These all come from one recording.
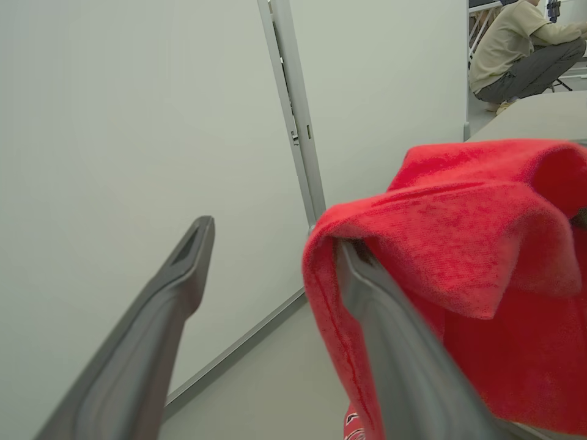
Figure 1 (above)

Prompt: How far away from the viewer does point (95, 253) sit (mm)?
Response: 496 millimetres.

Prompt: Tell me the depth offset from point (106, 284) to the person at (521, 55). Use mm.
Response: 1211 millimetres.

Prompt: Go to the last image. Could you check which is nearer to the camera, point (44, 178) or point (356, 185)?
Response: Point (44, 178).

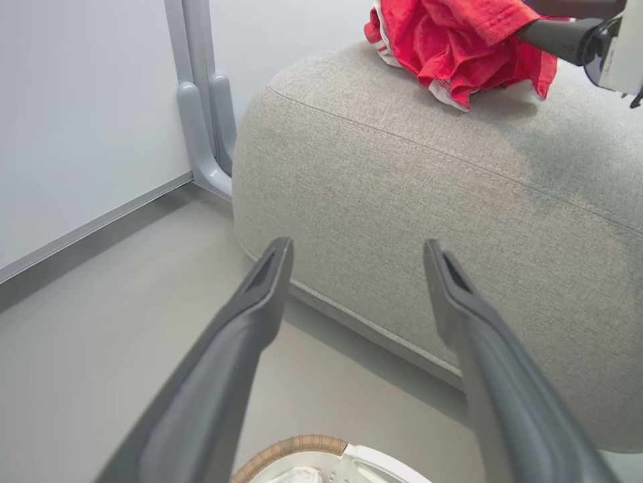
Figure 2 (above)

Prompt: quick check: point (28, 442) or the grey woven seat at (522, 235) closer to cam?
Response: The grey woven seat at (522, 235).

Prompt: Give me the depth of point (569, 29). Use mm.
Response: 214 millimetres.

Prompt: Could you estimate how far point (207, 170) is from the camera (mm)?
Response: 648 millimetres.

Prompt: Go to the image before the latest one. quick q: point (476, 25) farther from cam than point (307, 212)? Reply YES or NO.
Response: YES.

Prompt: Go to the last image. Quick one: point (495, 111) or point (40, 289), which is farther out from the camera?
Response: Point (40, 289).

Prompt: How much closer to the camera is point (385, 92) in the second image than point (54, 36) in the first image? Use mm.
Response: 82 millimetres.

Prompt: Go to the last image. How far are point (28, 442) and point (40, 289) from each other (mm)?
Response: 244 millimetres.

